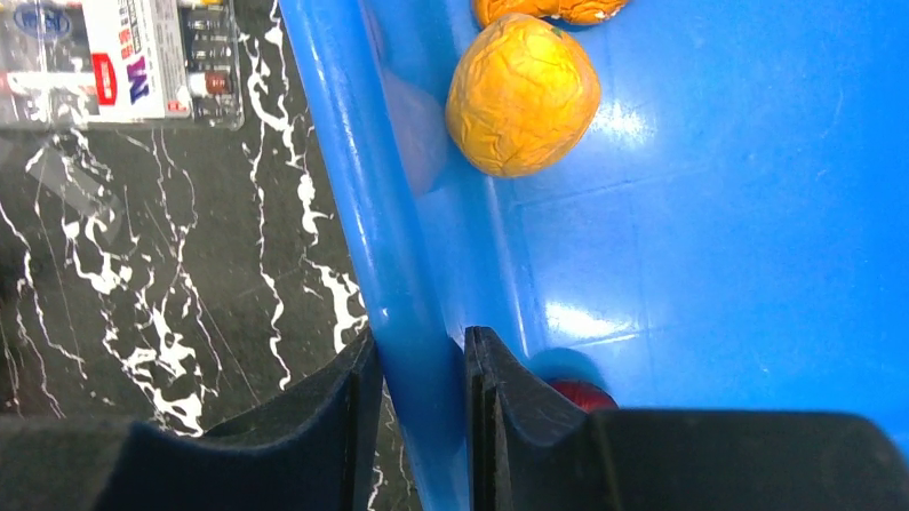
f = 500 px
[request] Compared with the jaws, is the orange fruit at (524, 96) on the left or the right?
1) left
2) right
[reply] 2) right
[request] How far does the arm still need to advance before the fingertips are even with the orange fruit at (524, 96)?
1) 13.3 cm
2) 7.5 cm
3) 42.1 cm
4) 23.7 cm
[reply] 2) 7.5 cm
